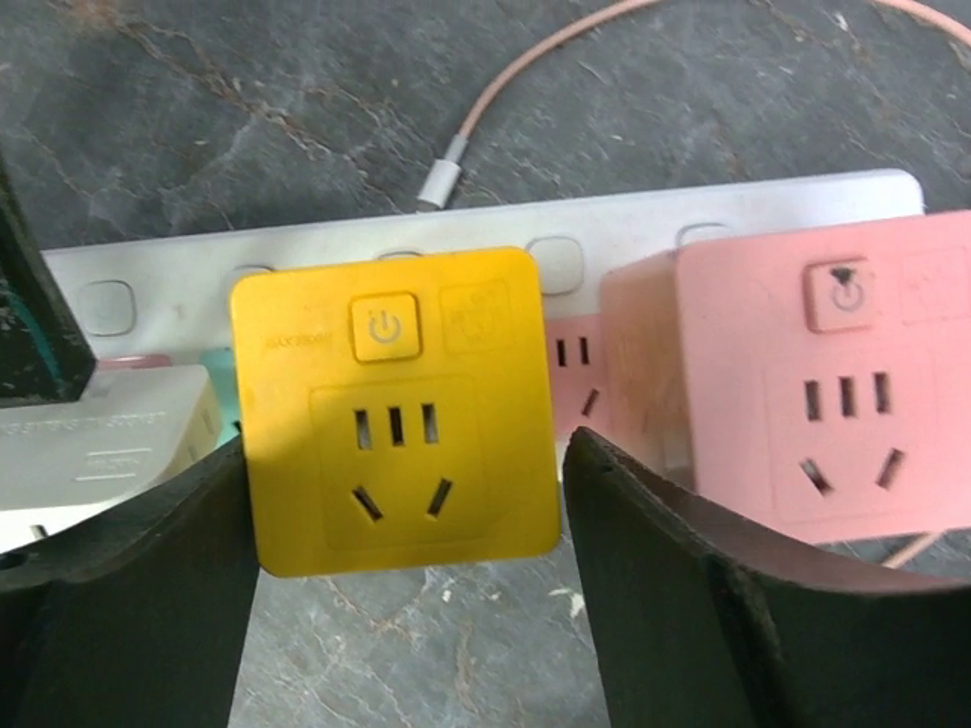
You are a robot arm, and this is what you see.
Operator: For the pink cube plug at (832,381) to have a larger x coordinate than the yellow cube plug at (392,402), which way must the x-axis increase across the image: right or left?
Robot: right
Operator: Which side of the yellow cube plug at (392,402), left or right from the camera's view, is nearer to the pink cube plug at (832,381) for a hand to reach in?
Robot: right
